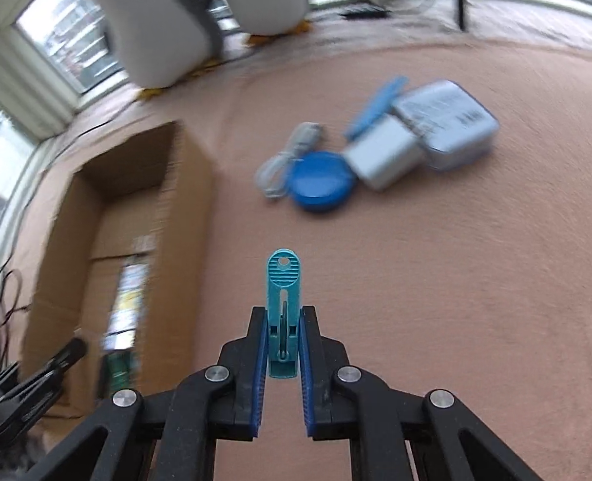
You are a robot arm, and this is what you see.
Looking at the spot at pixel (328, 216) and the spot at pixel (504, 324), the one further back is the spot at pixel (328, 216).
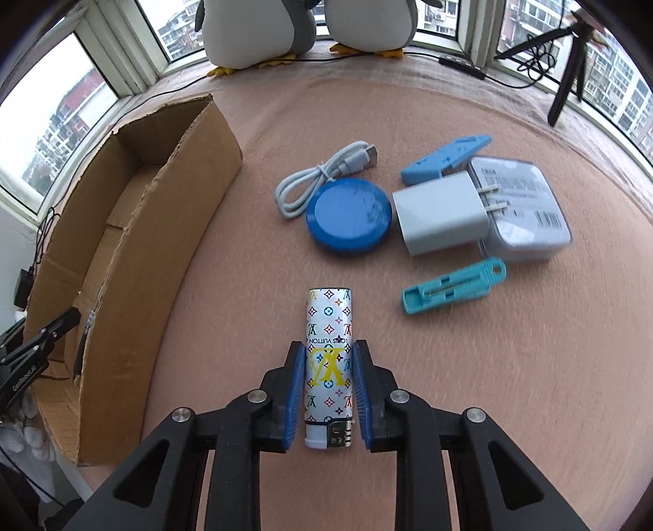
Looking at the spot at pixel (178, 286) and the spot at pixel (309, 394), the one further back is the spot at pixel (178, 286).
